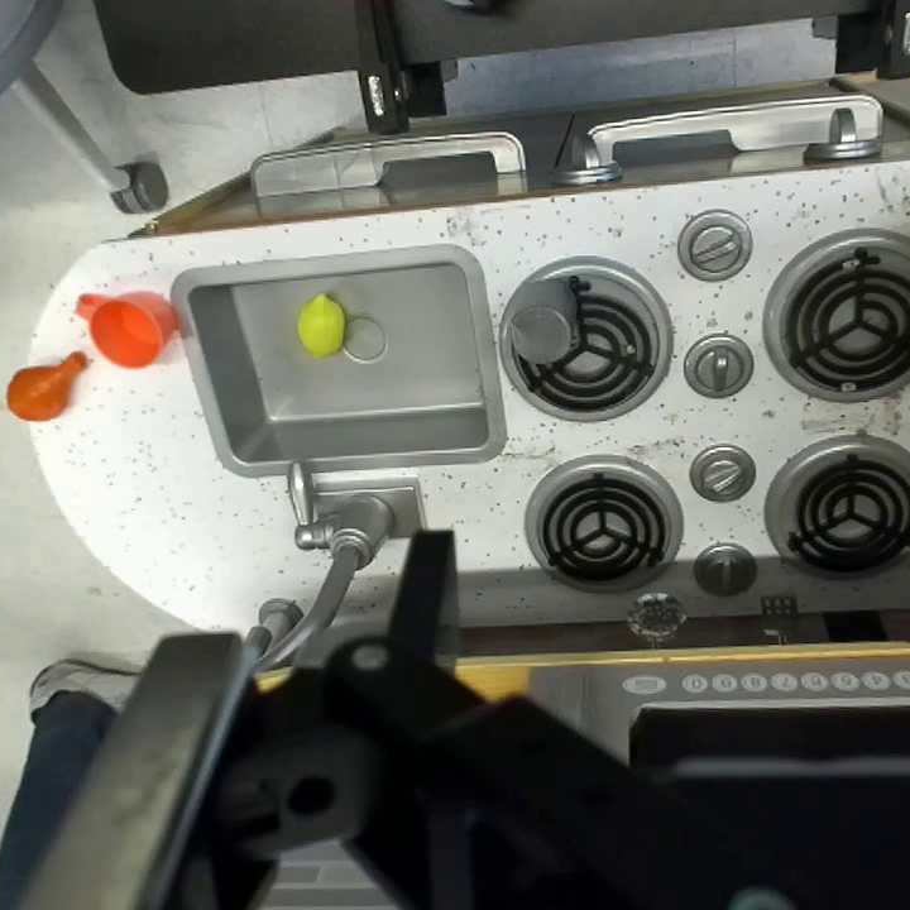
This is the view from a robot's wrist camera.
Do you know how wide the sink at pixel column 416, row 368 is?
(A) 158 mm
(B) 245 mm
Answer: B
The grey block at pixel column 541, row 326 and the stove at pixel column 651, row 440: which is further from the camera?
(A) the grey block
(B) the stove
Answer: B
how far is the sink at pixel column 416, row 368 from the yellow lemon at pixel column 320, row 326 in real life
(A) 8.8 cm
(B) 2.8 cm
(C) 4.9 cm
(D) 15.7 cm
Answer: A
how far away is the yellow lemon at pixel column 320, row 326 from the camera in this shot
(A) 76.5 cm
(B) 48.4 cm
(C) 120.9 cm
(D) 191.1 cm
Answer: A
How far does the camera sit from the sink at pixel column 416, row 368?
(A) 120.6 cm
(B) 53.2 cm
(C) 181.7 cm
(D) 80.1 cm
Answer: D
